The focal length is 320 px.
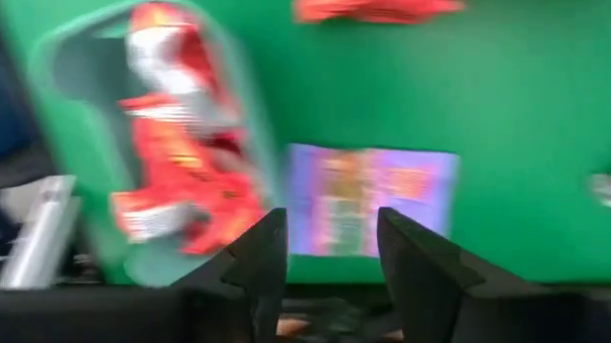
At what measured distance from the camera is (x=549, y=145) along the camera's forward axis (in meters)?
0.180

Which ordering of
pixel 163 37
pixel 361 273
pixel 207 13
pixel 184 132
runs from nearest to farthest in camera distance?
1. pixel 163 37
2. pixel 184 132
3. pixel 207 13
4. pixel 361 273

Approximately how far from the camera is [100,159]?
248 mm

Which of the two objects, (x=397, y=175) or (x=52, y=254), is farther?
(x=52, y=254)

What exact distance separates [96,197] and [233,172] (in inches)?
6.05

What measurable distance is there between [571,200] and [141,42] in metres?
0.245

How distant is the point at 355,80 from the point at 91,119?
0.196 metres

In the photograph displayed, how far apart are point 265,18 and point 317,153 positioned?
8.6cm

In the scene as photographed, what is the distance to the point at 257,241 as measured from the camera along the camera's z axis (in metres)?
0.077

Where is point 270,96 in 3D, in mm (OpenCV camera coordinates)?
(-22, -47, 204)

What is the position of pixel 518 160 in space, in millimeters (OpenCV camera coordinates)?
(123, -7, 186)

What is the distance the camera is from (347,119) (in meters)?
0.199

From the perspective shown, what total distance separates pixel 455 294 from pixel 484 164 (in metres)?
0.151

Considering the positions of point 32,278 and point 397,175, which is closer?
point 397,175

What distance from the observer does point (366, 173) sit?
0.199 meters

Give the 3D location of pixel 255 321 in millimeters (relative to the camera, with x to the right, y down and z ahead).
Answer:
(-9, 28, 60)

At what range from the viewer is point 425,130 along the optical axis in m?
0.191

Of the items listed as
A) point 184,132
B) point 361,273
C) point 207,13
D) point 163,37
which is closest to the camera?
point 163,37

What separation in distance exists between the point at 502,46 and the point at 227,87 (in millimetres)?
146

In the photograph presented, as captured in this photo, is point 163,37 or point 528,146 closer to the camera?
point 163,37

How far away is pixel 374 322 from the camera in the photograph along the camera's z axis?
0.685 ft

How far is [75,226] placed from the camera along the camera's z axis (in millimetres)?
258

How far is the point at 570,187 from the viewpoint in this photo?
18.4 cm
